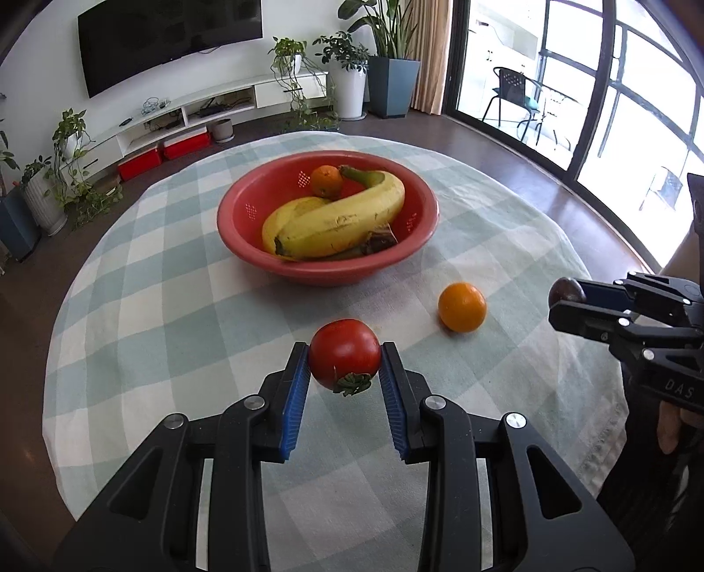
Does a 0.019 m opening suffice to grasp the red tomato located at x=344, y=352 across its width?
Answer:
nope
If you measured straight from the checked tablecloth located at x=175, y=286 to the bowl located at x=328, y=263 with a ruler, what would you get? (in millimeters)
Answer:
163 mm
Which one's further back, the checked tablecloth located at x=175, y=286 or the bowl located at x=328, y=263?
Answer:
the checked tablecloth
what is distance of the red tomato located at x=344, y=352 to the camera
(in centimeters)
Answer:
10.3 cm
